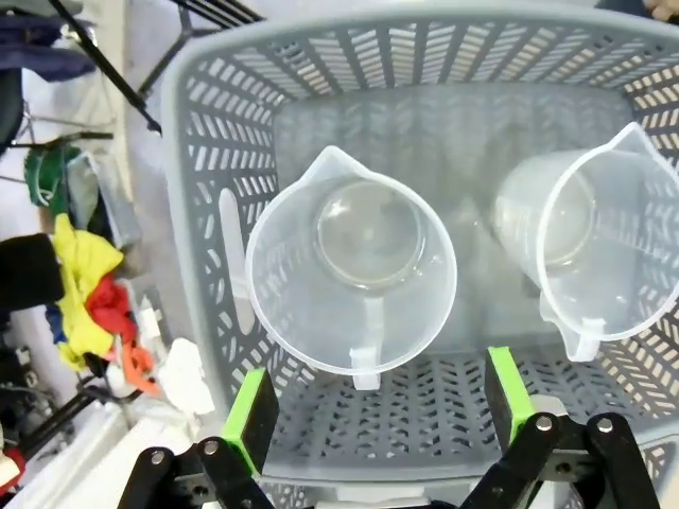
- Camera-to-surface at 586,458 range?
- 7.9 cm
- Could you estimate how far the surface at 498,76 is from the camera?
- 22.3 cm
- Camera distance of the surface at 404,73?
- 21.9 cm
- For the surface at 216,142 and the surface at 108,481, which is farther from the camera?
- the surface at 108,481
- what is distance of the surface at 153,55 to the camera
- 116.8 cm
